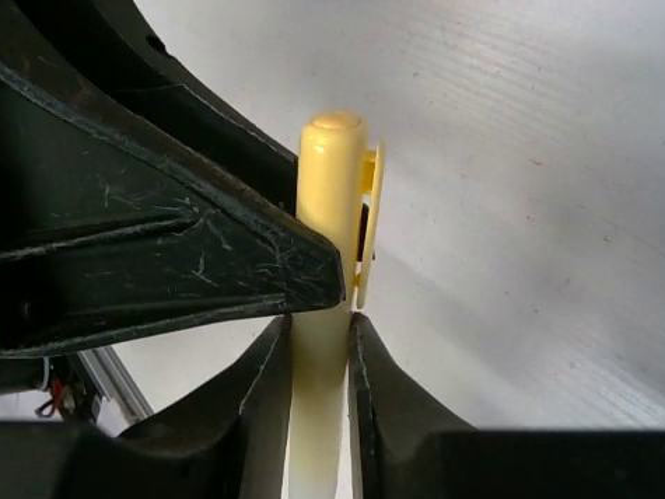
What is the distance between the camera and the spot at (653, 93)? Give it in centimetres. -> 18.1 cm.
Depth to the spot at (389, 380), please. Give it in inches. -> 3.8 in.
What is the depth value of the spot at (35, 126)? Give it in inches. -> 4.5 in.
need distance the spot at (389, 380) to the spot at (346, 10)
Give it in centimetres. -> 23.8 cm.
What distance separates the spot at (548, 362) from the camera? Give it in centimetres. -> 20.7 cm.
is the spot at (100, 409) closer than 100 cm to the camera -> Yes.
